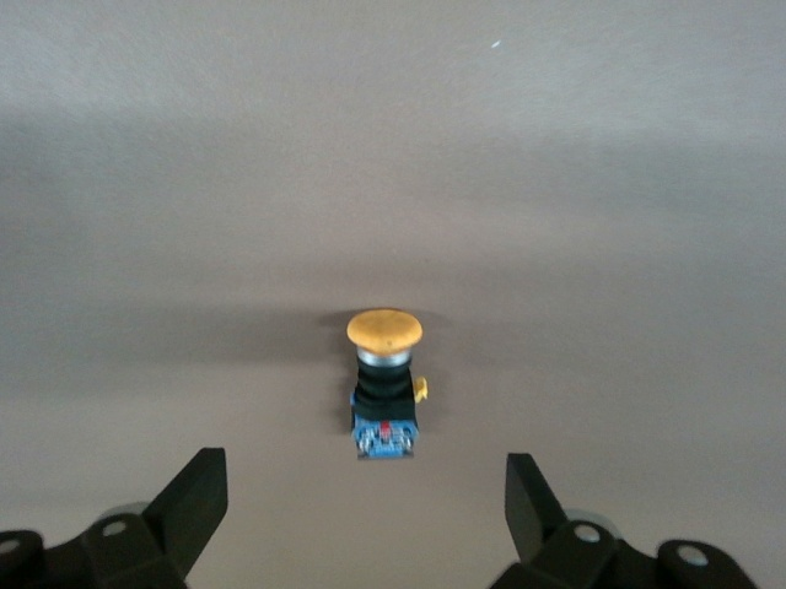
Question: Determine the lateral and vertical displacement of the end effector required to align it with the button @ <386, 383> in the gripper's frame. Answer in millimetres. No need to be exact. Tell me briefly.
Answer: About 5 mm to the right and 11 mm up.

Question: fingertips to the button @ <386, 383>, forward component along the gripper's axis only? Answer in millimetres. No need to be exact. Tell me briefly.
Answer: About 85 mm.

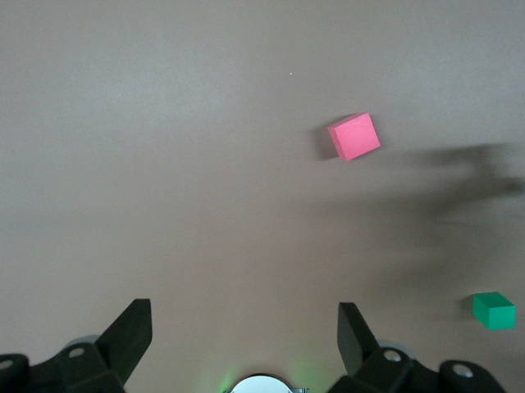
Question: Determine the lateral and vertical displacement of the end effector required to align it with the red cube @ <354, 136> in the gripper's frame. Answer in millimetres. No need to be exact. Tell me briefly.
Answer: About 155 mm to the right and 134 mm up.

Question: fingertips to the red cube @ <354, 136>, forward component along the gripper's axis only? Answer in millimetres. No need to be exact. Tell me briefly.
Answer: About 365 mm.

